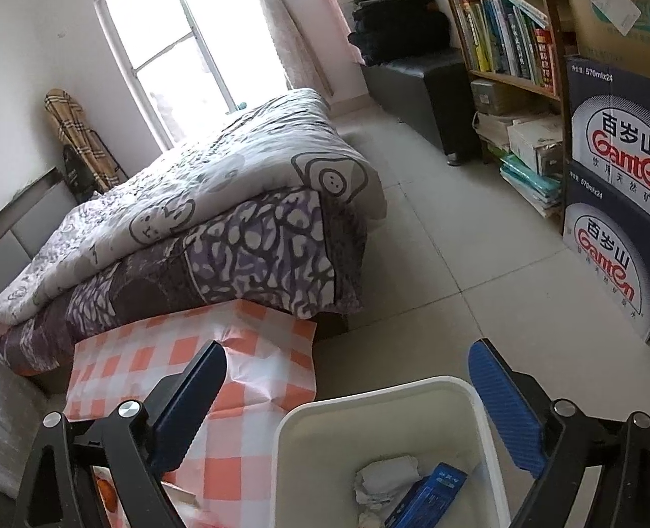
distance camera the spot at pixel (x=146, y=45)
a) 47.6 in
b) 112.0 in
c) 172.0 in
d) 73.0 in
d)

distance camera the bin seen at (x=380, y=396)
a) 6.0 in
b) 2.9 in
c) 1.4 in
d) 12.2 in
d)

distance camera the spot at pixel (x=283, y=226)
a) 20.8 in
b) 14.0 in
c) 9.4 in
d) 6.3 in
a)

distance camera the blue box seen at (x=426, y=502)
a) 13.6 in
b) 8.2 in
a)

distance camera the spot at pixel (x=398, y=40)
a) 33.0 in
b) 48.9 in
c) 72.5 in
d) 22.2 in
b)

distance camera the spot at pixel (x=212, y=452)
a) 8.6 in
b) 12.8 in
b)

